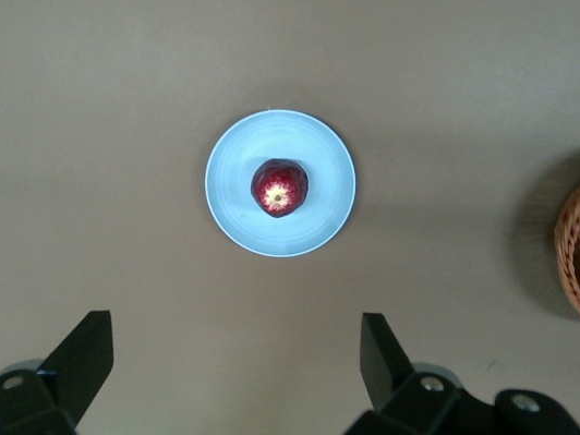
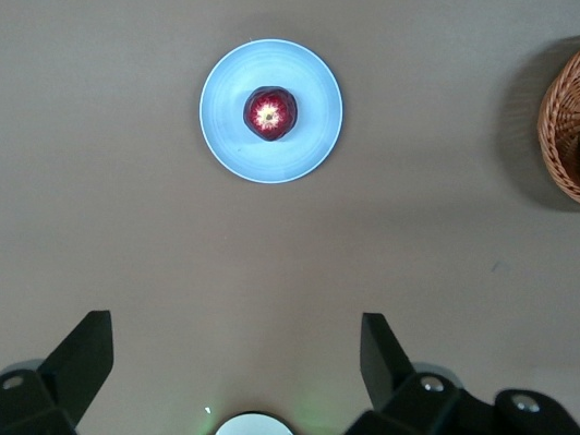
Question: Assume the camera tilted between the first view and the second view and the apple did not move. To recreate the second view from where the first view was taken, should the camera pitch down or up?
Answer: down

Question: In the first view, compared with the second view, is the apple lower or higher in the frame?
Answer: lower

